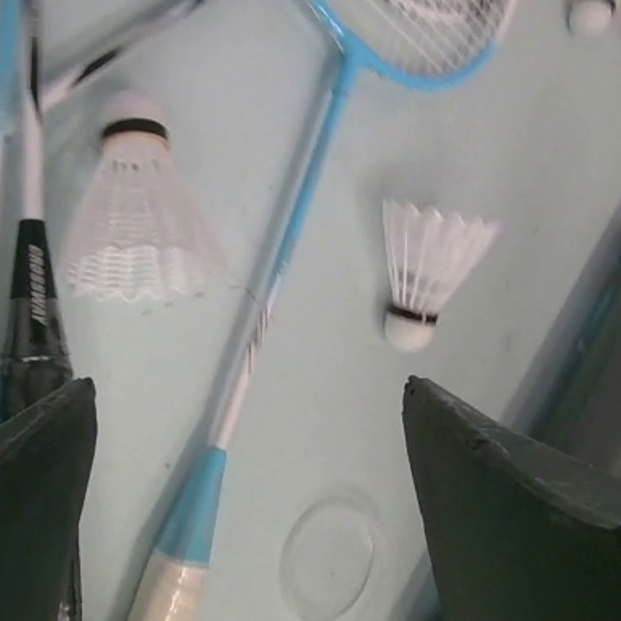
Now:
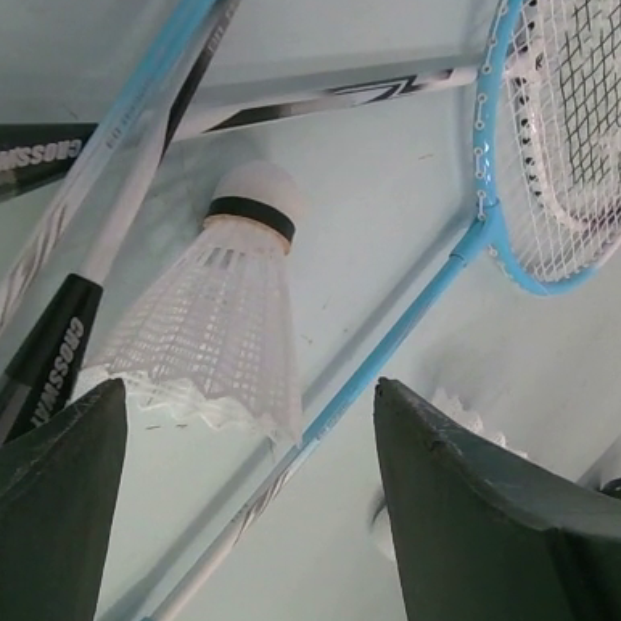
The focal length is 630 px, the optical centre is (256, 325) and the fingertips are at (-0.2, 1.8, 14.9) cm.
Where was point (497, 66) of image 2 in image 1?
out of view
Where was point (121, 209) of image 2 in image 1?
[30, 168]
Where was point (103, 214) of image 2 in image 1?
[20, 175]
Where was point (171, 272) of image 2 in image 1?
[92, 192]
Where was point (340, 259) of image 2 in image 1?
[236, 136]
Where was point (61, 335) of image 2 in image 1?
[27, 258]
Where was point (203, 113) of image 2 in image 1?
[59, 80]
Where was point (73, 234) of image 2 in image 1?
[6, 195]
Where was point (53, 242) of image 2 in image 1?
out of view
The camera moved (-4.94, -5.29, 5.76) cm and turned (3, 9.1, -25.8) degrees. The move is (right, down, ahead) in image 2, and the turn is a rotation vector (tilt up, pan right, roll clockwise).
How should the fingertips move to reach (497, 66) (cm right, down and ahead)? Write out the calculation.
Match in image 1: out of view, so can't triangulate
Depth by eye ≈ 24.1 cm
Right of the camera = (x - centre x) * depth / focal length = (497 - 256) * 24.1 / 630 = 9.2 cm
Down from the camera = (y - centre y) * depth / focal length = (66 - 325) * 24.1 / 630 = -9.9 cm
Offset = (right, down, depth) - fingertips = (9.2, -9.9, 24.1) - (-0.2, 1.8, 14.9) = (9.4, -11.7, 9.2) cm
Is that point where the fingertips would close? no
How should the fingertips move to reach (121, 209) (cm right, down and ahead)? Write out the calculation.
Match in image 1: (30, 168)
Lens distortion: small
With the camera's turn undone = (30, 168) rotated by (-3, -9.1, 25.8) degrees = (8, 84)
Disparity in y = 84 - 209 = -125 px
Pixels from centre = 84 - 325 = -241 px
Depth = (focal length * move down - pixels from centre * move ahead) / disparity = (630 * (-5.29) - (-241) * 5.76) / (-125) = (-3332.7 - (-1388.16)) / (-125) = -1944.54 / (-125) = 15.6 cm
Right of the camera = (x - centre x) * depth / focal length = (121 - 256) * 15.6 / 630 = -3.3 cm
Down from the camera = (y - centre y) * depth / focal length = (209 - 325) * 15.6 / 630 = -2.9 cm
Offset = (right, down, depth) - fingertips = (-3.3, -2.9, 15.6) - (-0.2, 1.8, 14.9) = (-3.1, -4.7, 0.7) cm
Is that point where the fingertips would close? no
